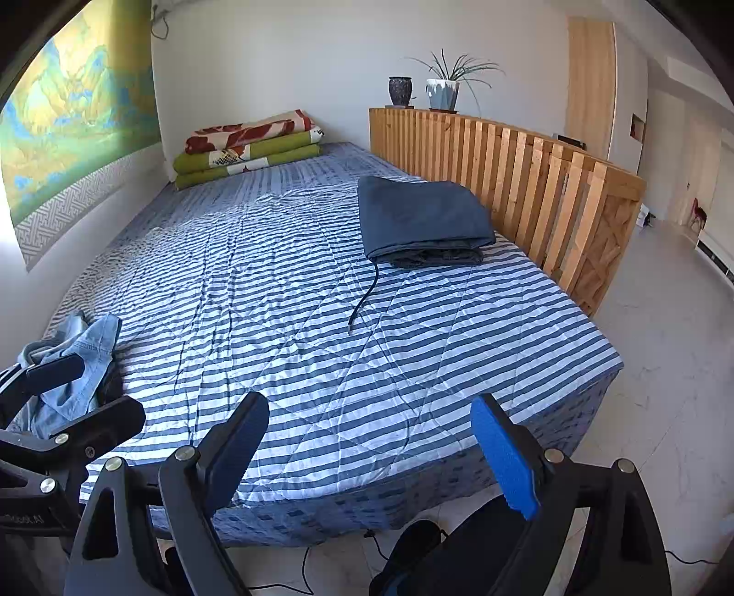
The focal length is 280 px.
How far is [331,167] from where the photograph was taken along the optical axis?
46.35 inches

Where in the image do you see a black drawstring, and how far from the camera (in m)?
[364,297], 0.460 m

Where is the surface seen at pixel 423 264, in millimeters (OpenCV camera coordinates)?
(108, -99, 525)

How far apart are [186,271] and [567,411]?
811 millimetres

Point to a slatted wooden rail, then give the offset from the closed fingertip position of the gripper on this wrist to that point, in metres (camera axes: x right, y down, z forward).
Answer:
(528, 174), offset (0.356, -0.352, 0.367)

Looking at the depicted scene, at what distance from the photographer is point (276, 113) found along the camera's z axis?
4.905 feet

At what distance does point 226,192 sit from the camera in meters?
1.048

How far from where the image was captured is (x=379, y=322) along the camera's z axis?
42.2 centimetres

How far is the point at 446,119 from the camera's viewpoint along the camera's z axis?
0.715 metres

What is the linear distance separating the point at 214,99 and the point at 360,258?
71.17 inches

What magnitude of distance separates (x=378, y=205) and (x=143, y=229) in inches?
40.45

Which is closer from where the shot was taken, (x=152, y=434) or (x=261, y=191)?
(x=152, y=434)

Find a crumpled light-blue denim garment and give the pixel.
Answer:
[93,362]

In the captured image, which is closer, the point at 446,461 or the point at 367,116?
the point at 446,461

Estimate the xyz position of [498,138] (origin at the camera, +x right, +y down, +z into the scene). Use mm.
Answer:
(320, -434, 535)

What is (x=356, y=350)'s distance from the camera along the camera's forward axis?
38.5 cm

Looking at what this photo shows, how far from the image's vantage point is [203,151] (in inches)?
46.08

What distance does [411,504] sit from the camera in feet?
1.056

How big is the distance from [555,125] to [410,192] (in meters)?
2.590

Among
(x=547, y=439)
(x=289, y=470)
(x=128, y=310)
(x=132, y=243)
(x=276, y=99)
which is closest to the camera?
(x=289, y=470)

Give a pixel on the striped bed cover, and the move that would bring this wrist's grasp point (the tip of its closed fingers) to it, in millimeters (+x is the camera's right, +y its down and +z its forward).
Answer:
(285, 284), offset (-151, -96, 378)
